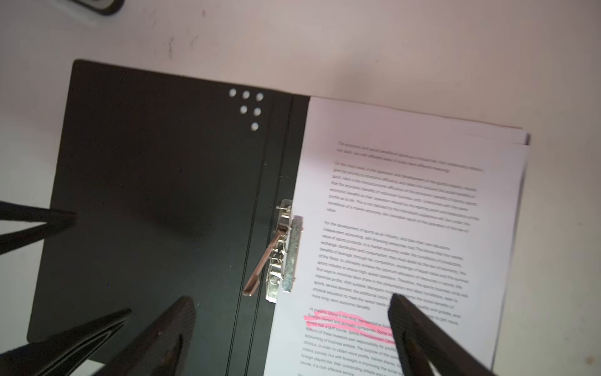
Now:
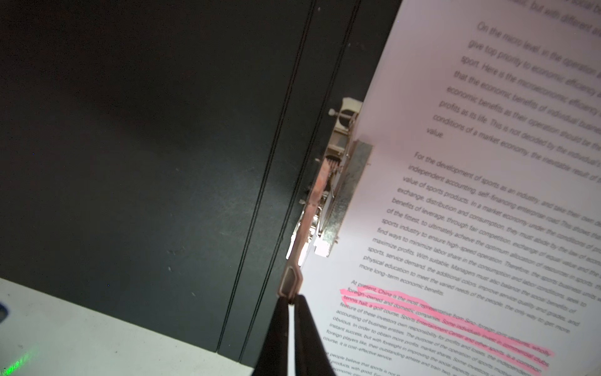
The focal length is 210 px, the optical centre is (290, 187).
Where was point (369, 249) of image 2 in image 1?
[315, 282]
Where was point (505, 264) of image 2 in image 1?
[398, 280]
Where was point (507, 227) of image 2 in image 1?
[389, 256]
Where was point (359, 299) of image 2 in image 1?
[317, 322]
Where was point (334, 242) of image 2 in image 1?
[293, 281]
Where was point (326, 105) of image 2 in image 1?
[275, 204]
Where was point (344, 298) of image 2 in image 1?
[307, 323]
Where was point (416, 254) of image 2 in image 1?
[343, 281]
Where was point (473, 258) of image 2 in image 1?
[377, 279]
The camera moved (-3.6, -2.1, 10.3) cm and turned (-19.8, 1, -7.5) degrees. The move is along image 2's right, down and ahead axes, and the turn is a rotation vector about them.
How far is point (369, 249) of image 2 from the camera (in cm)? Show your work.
In image 1: (315, 282)
Lens distortion: small
Corrected for the turn = (315, 282) rotated by (19.8, -1, 7.5) degrees = (302, 206)
Shift in x = 302 - 369 = -67 px
Pixels from centre = 302 - 290 = 12 px
Depth = (focal length * move right - pixels from centre * move ahead) / shift = (210 * (-3.6) - 12 * 10.3) / (-67) = (-756 - 123.6) / (-67) = -879.6 / (-67) = 13.1 cm
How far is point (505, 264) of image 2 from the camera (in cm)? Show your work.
In image 1: (398, 280)
Lens distortion: small
Corrected for the turn = (398, 280) rotated by (19.8, -1, 7.5) degrees = (376, 213)
Shift in x = 376 - 505 = -129 px
Pixels from centre = 376 - 290 = 86 px
Depth = (focal length * move right - pixels from centre * move ahead) / shift = (210 * (-3.6) - 86 * 10.3) / (-129) = (-756 - 885.8) / (-129) = -1641.8 / (-129) = 12.7 cm
